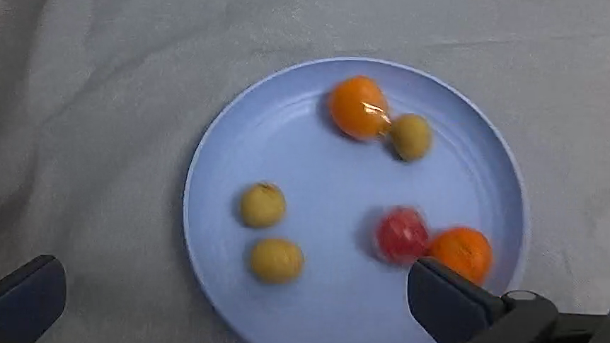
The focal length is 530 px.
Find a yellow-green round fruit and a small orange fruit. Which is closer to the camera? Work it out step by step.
Yellow-green round fruit: at (277, 260), depth ~ 27.4 cm
Small orange fruit: at (359, 110), depth ~ 31.5 cm
Depths: 27.4 < 31.5
Answer: yellow-green round fruit
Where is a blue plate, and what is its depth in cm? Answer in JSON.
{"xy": [344, 324], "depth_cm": 27.0}
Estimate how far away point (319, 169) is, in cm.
32.0
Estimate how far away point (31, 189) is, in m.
0.321
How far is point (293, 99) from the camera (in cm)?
33.8
